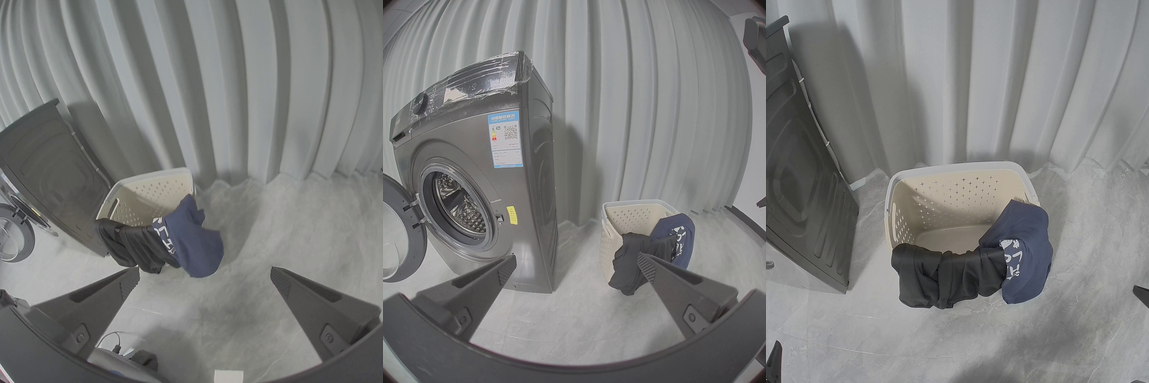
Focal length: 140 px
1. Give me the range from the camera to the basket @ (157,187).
25.5 inches.
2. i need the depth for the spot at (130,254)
19.7 inches.
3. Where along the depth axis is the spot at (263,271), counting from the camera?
20.1 inches.
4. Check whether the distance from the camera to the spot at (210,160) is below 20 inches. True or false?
False.
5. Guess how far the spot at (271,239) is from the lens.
23.8 inches.
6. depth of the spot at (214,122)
26.7 inches.
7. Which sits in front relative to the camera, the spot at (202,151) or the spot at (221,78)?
The spot at (221,78).
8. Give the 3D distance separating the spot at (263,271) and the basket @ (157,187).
23.9 inches.
